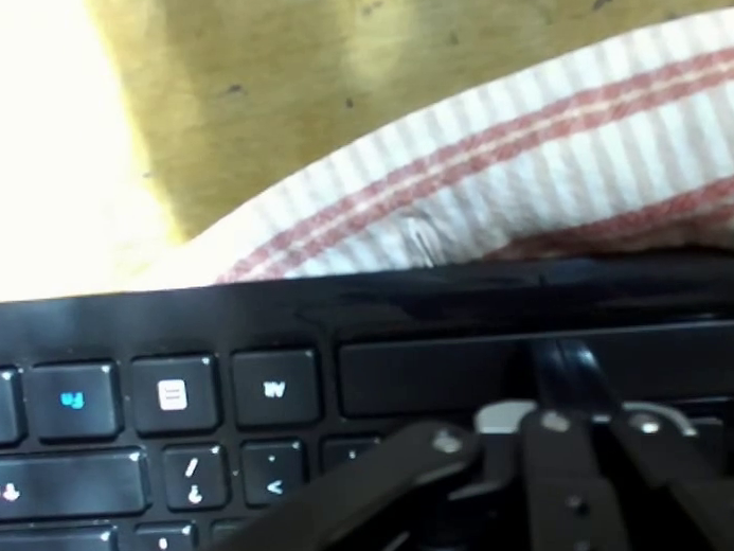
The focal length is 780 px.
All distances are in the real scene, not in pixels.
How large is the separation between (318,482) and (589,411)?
0.051 meters

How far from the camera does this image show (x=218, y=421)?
0.567 feet

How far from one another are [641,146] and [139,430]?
124 millimetres

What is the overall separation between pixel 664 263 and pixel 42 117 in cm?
14.2

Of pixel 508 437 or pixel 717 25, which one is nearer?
pixel 508 437

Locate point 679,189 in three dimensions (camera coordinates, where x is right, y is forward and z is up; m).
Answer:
(0.062, 0.153, 0.017)

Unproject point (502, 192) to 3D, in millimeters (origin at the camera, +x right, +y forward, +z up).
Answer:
(29, 165, 18)

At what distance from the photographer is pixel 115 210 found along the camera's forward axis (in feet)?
0.621

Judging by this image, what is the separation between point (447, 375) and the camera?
6.45 inches

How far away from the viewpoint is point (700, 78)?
15.7cm

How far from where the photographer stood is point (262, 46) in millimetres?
175

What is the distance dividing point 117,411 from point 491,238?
0.092m

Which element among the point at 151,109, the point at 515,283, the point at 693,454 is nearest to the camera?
the point at 693,454

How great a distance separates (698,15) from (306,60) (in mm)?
84

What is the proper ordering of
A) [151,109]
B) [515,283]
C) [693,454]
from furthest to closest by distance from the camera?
[151,109], [515,283], [693,454]

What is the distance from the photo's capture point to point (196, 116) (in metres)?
0.181

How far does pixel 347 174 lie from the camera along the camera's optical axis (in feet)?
0.585

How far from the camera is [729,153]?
15.1 centimetres

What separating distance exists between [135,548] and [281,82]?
0.371ft

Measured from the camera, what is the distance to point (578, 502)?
9.6 cm

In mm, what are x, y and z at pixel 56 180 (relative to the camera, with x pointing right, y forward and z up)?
(-73, 188, 22)

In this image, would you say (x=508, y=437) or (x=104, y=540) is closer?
(x=508, y=437)
